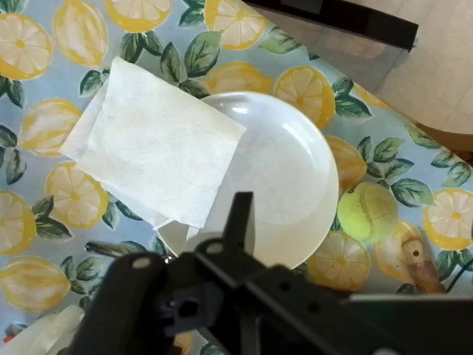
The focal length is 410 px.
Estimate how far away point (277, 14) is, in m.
1.218
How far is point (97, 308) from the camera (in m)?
0.091
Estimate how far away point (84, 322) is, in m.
0.088
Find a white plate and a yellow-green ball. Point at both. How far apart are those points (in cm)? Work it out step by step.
White plate: pixel (290, 175), depth ≈ 48.9 cm
Yellow-green ball: pixel (367, 212), depth ≈ 49.6 cm
Difference across the image ≈ 10.3 cm
Depth difference = 49.6 − 48.9 = 0.7 cm
Total distance = √(difference across the image² + depth difference²) = √(10.3² + 0.7²) = 10.3 cm
